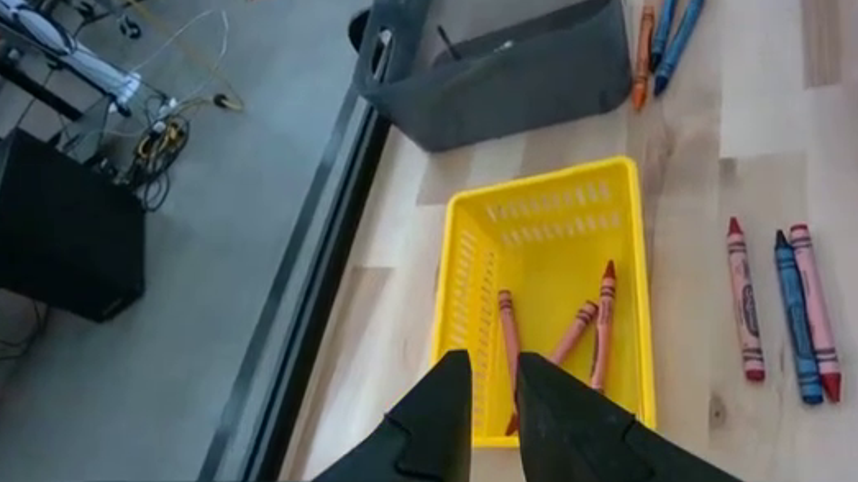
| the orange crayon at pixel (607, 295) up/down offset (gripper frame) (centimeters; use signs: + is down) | 5.7 |
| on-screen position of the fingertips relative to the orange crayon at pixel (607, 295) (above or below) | below |
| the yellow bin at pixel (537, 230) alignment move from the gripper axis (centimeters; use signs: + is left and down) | [-4.7, 2.9] |
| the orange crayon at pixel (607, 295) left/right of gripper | right |
